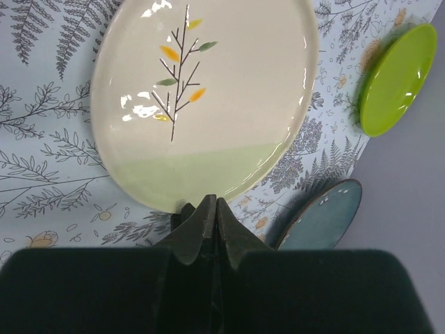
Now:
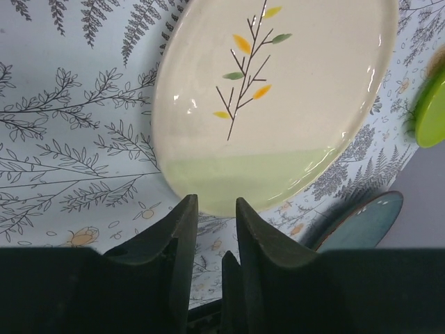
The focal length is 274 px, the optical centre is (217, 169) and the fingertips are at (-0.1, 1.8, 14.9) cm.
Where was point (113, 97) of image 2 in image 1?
[54, 108]
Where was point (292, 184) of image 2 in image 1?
[245, 178]
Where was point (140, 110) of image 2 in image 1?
[83, 119]
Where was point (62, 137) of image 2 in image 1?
[9, 147]
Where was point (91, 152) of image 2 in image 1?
[39, 160]
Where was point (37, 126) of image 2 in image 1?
out of view
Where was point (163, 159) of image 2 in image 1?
[109, 162]
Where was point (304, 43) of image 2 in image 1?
[231, 49]
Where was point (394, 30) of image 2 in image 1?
[318, 33]
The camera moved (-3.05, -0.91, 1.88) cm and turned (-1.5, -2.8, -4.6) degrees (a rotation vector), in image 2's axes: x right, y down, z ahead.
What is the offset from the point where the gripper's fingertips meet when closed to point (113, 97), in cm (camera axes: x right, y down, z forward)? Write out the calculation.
Match in image 1: (54, 108)
Lens distortion: small
Corrected for the turn = (54, 108) rotated by (1.5, 2.8, 4.6) degrees = (76, 90)
Shift in x = 76 - 113 = -37 px
Pixels from centre = 76 - 217 = -141 px
Depth = (focal length × move right - pixels from centre × move ahead) / shift = (274 × (-3.05) - (-141) × 1.88) / (-37) = (-835.7 - (-265.08)) / (-37) = -570.62 / (-37) = 15.4 cm
Right of the camera = (x - centre x) × depth / focal length = (113 - 217) × 15.4 / 274 = -5.8 cm
Down from the camera = (y - centre y) × depth / focal length = (97 - 169) × 15.4 / 274 = -4.0 cm
From the fingertips = (right, down, depth) - fingertips = (-5.8, -4.0, 15.4) - (-0.1, 1.8, 14.9) = (-5.7, -5.8, 0.5) cm
Between the fingers? no
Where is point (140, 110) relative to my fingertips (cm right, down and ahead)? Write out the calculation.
Match in image 1: (83, 119)
Lens distortion: small
Corrected for the turn = (83, 119) rotated by (1.5, 2.8, 4.6) degrees = (103, 103)
Shift in x = 103 - 140 = -37 px
Pixels from centre = 103 - 217 = -114 px
Depth = (focal length × move right - pixels from centre × move ahead) / shift = (274 × (-3.05) - (-114) × 1.88) / (-37) = (-835.7 - (-214.32)) / (-37) = -621.38 / (-37) = 16.8 cm
Right of the camera = (x - centre x) × depth / focal length = (140 - 217) × 16.8 / 274 = -4.7 cm
Down from the camera = (y - centre y) × depth / focal length = (110 - 169) × 16.8 / 274 = -3.6 cm
From the fingertips = (right, down, depth) - fingertips = (-4.7, -3.6, 16.8) - (-0.1, 1.8, 14.9) = (-4.6, -5.4, 1.9) cm
Between the fingers? no
